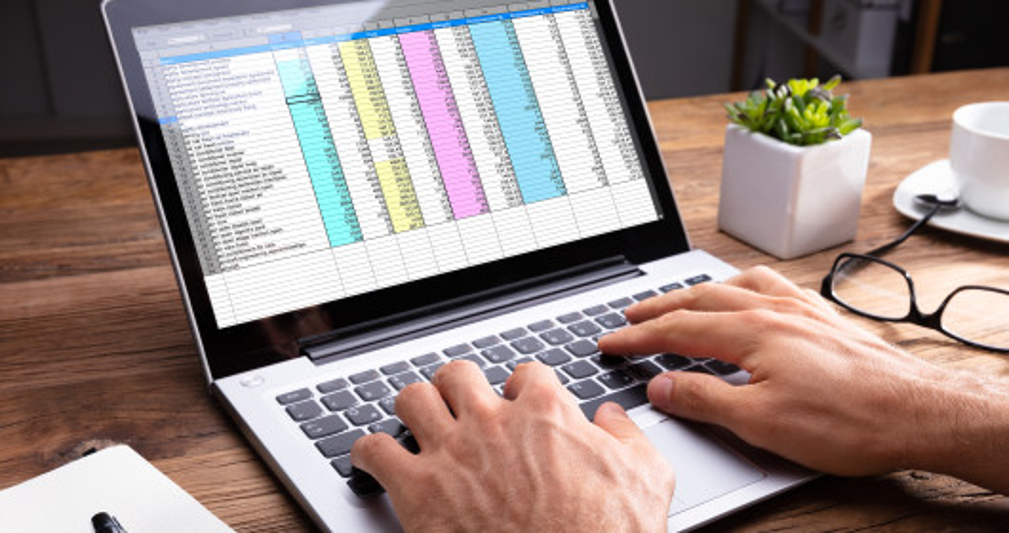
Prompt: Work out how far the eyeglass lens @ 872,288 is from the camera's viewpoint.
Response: 36.9 in

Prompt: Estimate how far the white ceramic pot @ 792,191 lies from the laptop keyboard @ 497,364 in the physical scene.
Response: 10.3 in

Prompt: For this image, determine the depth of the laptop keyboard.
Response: 31.8 in

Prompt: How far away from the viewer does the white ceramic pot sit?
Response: 37.4 in

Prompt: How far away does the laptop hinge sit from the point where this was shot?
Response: 34.1 in

